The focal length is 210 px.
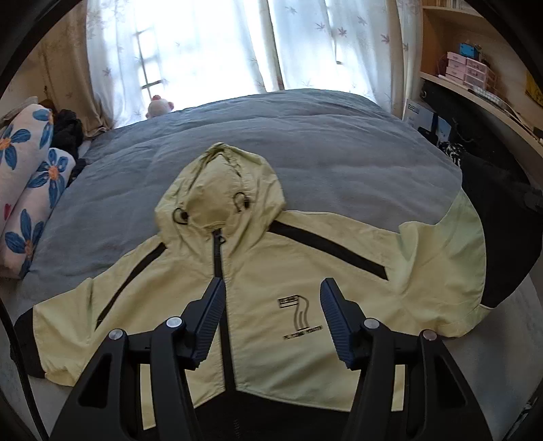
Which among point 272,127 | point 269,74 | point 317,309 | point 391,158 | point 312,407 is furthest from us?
point 269,74

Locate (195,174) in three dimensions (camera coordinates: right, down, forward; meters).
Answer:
(-0.166, -0.124, 0.432)

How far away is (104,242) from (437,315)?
0.632 metres

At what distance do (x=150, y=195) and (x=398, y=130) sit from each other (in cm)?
82.6

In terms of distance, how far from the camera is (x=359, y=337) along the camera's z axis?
2.65 inches

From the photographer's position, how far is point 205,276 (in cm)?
29.8

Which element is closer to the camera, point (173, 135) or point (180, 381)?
point (180, 381)

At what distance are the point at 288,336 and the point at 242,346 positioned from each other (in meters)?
0.058

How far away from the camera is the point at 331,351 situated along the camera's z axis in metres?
0.211

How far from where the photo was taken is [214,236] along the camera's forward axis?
1.140 feet

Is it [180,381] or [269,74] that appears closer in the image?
[180,381]

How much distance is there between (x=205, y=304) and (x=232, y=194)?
1.010 ft

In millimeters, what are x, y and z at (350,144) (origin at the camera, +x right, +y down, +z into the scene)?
(227, -244, 526)

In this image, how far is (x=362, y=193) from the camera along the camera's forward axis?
1.300 ft

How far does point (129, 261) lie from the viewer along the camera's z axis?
320mm

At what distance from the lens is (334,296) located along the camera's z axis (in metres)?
0.091

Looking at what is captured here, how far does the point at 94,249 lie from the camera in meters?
0.351

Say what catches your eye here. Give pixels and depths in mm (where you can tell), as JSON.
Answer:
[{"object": "grey duvet", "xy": [305, 136], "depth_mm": 554}, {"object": "plush toy", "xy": [160, 105], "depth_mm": 922}, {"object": "black cuff", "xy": [27, 343]}, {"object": "pale yellow hooded jacket", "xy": [272, 258], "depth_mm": 311}, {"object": "curtained window", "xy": [204, 51]}]
